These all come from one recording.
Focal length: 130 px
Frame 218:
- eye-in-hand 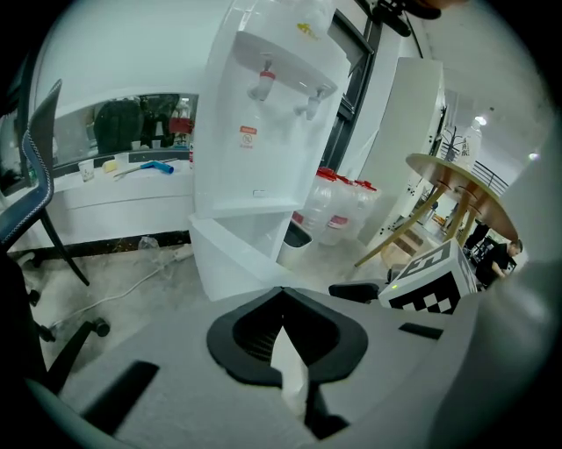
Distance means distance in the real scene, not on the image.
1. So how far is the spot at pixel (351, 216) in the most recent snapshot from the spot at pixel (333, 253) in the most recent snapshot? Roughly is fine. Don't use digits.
Thirty-one centimetres.
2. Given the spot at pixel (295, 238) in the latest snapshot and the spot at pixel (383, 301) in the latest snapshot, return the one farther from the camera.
The spot at pixel (295, 238) in the latest snapshot.
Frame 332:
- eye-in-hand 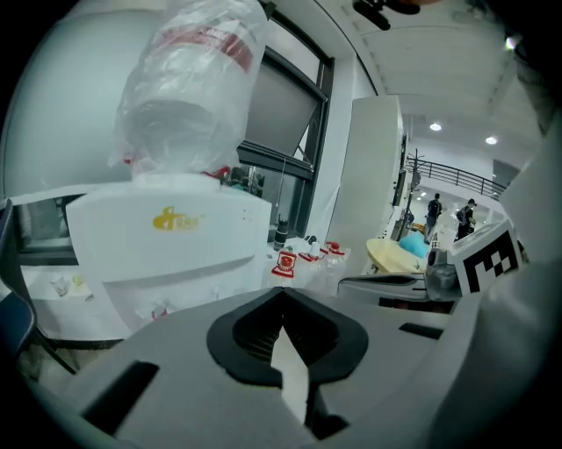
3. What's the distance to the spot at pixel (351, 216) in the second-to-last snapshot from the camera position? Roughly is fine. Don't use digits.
Ninety-one centimetres.
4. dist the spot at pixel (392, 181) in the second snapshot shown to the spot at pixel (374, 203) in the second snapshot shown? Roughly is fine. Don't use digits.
Twenty-one centimetres.
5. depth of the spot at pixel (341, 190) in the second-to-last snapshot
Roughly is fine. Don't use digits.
Seventy-three centimetres.
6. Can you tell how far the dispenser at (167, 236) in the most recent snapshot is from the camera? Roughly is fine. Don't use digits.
Thirteen centimetres.
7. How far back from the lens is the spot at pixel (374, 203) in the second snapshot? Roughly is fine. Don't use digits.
Eighty-six centimetres.
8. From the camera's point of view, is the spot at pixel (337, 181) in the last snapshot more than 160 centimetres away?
Nope.
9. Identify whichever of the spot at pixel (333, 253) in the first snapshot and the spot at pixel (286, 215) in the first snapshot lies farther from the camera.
The spot at pixel (333, 253) in the first snapshot.
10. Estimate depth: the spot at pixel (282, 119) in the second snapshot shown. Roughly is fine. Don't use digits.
Ninety-seven centimetres.
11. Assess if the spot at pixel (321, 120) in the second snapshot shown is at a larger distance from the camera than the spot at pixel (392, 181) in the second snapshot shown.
Yep.
